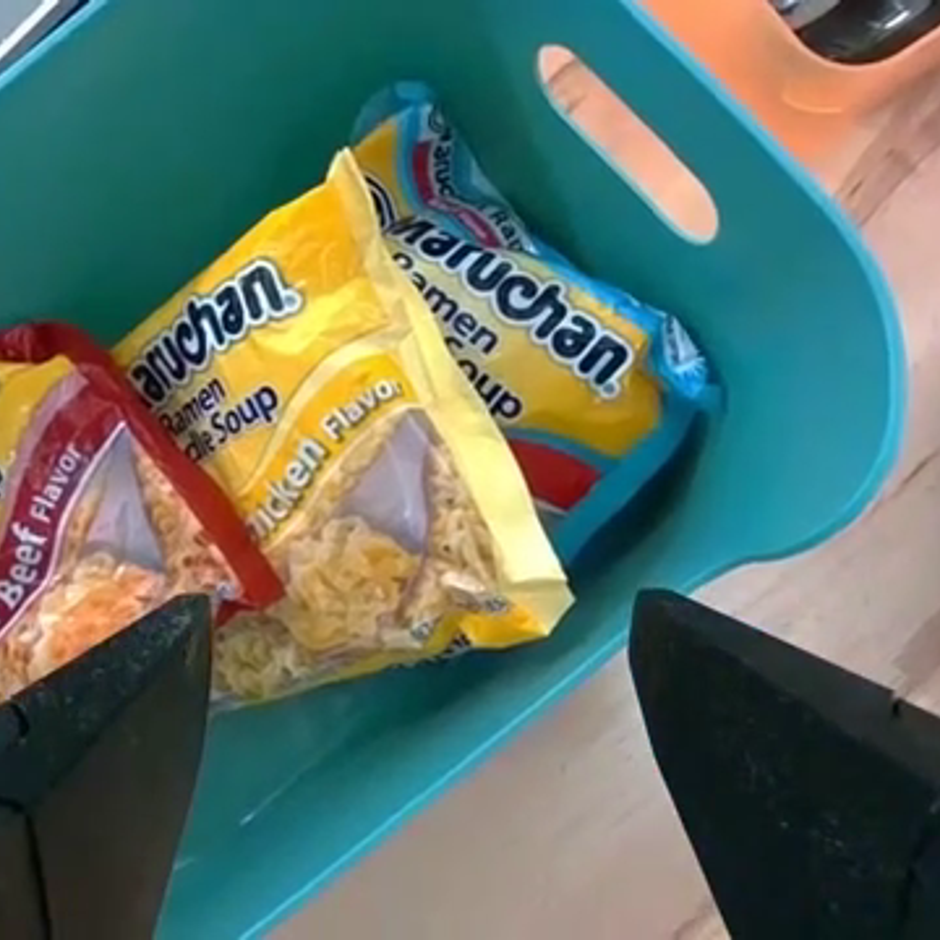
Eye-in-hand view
**Does the extended centerline of the gripper come within 4.3 cm of the teal bin @ (758,343)? (yes/no)**
no

**How far forward along the gripper's axis does the teal bin @ (758,343) sit relative to the gripper's fingertips, in cm?**
9.8 cm

